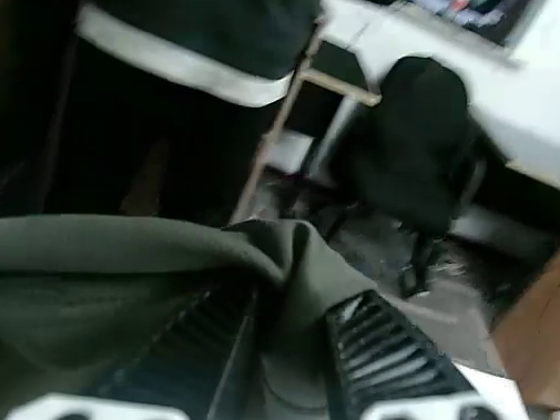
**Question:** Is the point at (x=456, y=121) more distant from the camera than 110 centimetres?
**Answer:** Yes.

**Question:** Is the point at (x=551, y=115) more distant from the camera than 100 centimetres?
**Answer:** Yes.

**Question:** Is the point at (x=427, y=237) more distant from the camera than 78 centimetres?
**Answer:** Yes.

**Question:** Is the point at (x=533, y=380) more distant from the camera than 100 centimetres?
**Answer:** Yes.

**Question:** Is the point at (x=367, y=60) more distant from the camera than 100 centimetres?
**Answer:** Yes.

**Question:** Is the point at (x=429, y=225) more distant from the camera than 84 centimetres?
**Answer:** Yes.

